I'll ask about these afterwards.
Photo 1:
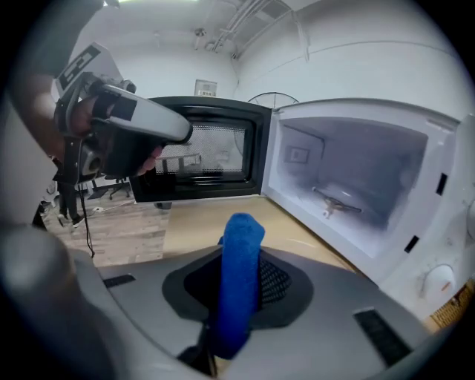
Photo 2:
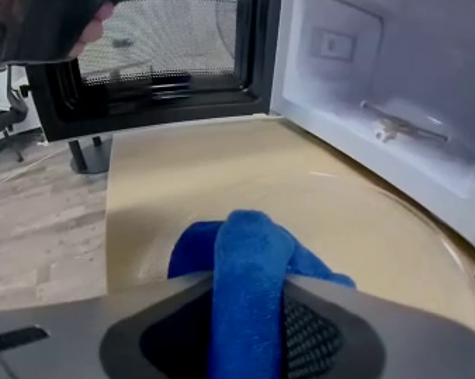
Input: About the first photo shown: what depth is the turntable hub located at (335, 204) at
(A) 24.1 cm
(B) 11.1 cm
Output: (A)
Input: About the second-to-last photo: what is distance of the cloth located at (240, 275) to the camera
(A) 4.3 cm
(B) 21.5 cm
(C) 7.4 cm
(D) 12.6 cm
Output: (C)
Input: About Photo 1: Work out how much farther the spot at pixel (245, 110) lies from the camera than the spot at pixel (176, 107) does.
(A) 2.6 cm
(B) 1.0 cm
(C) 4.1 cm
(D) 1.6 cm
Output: (C)
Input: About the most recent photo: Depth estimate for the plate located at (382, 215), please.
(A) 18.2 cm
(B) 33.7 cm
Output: (A)
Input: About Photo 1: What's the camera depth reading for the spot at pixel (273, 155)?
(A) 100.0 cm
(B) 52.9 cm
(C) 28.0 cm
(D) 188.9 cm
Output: (C)
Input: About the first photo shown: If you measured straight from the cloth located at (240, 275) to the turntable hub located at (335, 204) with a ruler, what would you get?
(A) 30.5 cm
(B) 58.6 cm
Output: (A)
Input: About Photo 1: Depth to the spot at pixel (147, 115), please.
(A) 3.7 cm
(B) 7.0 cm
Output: (B)
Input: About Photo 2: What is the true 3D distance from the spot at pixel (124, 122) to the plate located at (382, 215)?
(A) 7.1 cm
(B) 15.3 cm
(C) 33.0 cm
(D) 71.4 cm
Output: (C)
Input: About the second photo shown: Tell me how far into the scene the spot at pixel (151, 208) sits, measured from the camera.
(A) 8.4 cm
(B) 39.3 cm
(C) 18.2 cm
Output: (C)
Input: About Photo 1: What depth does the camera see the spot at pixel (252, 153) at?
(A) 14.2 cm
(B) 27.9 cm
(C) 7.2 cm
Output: (B)
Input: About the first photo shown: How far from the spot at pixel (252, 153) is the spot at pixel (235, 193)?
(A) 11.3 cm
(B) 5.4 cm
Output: (A)
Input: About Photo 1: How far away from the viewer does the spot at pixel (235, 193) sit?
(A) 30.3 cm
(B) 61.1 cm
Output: (A)
